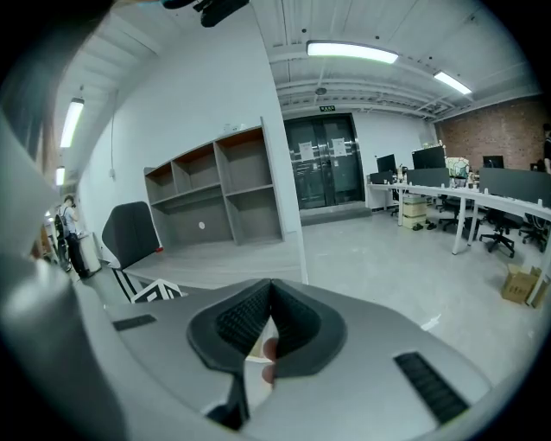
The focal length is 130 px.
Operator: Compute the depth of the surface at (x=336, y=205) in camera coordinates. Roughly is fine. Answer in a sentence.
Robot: Along the camera's viewing axis, the surface at (x=336, y=205) is 319 centimeters out.
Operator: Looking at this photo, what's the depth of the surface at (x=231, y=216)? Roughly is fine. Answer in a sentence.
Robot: Measured from the camera, the surface at (x=231, y=216) is 65 centimeters away.
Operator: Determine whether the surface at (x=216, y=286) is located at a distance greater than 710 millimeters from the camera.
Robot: no
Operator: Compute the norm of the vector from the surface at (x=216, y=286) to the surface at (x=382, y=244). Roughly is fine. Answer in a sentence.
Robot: The real-world distance between the surface at (x=216, y=286) and the surface at (x=382, y=244) is approximately 213 centimeters.
